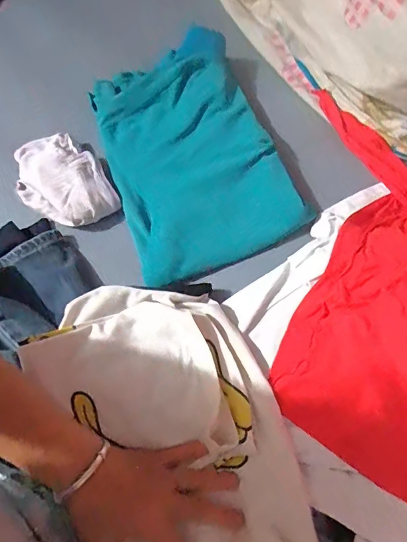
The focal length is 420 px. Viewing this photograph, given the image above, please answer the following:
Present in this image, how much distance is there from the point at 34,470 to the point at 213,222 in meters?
0.326

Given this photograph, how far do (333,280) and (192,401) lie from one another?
0.199m

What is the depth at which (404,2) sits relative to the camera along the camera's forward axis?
19.05 inches

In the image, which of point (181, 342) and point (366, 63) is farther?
point (366, 63)

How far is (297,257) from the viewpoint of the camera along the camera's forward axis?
1.675 ft

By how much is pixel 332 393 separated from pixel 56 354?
0.278 metres

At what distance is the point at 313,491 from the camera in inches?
15.79

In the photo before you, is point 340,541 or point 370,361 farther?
point 370,361

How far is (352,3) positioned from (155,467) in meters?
0.608

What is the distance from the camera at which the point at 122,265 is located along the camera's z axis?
54.4 cm

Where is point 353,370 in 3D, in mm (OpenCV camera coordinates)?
(155, 102, 432)

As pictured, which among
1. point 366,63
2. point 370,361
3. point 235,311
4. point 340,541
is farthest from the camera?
point 366,63

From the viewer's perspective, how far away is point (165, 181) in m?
0.539

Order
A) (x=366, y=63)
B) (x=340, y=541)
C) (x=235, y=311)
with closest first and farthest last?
(x=340, y=541) < (x=235, y=311) < (x=366, y=63)

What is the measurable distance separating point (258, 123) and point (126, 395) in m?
0.380

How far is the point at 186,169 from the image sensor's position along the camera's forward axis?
1.773ft

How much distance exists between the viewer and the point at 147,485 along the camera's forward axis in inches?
15.72

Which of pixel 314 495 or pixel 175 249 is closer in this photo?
pixel 314 495

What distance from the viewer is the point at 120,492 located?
1.287 ft

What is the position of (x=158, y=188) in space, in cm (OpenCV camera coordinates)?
(-5.7, -10.5, 53.6)

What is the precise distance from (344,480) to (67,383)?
28.0 centimetres

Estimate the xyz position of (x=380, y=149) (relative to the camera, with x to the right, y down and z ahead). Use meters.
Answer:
(0.233, -0.161, 0.553)

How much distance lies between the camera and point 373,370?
1.398ft
